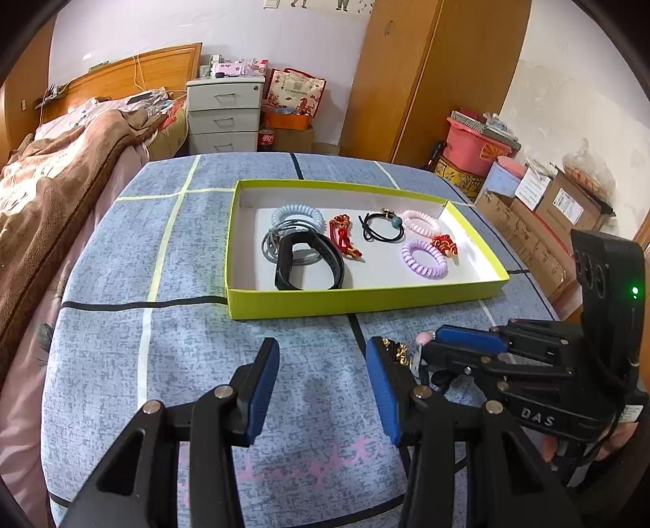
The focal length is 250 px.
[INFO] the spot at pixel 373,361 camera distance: 4.2 in
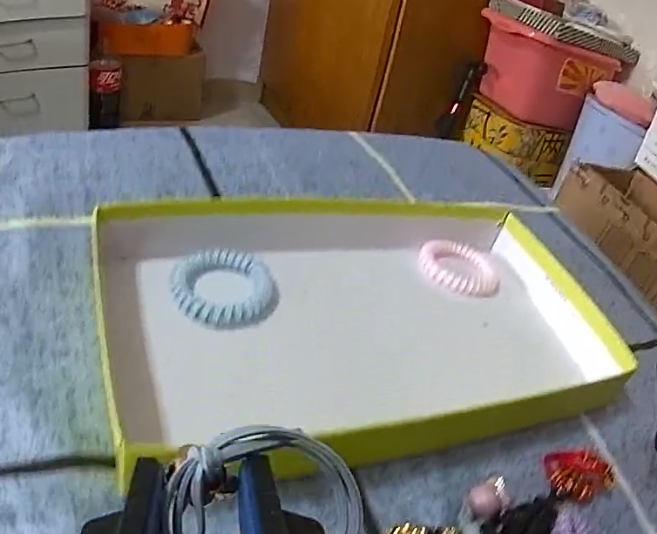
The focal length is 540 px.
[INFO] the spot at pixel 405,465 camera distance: 8.6 in
